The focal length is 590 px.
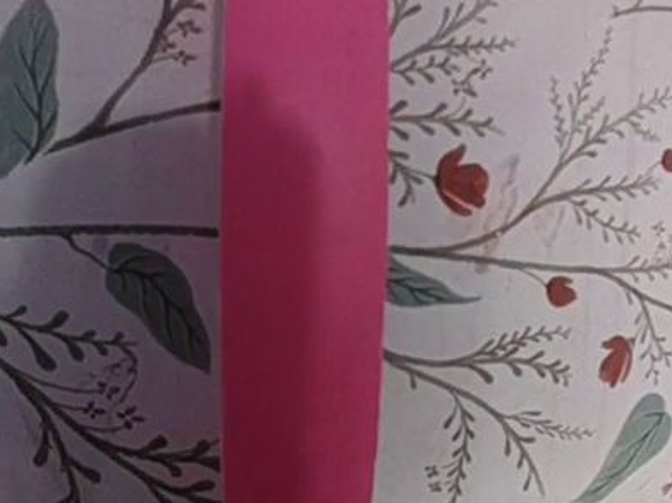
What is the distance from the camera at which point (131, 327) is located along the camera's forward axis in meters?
0.084

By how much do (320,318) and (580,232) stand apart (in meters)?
0.065

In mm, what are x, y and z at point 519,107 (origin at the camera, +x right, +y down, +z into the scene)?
(34, -27, 104)

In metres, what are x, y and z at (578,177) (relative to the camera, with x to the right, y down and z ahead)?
(0.048, -0.015, 0.110)

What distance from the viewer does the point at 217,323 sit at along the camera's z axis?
0.289ft

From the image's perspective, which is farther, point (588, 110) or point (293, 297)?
point (588, 110)

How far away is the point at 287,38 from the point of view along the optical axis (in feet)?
0.231

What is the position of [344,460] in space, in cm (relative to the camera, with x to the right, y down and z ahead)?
(0.1, 2.7, 7.3)

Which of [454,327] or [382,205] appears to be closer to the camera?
[382,205]

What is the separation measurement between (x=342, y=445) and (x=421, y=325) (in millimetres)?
33

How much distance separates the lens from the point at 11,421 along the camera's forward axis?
78 mm

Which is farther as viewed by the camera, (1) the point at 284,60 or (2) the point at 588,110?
(2) the point at 588,110

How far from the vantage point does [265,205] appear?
2.79 inches

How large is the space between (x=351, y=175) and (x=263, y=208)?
0.012 metres

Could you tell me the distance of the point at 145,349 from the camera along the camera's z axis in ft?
0.278

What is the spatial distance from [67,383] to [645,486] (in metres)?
0.134

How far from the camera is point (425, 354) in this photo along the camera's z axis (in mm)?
101

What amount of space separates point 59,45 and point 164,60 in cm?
1.6

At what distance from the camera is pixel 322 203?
0.072 metres

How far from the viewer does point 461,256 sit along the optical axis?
0.102m
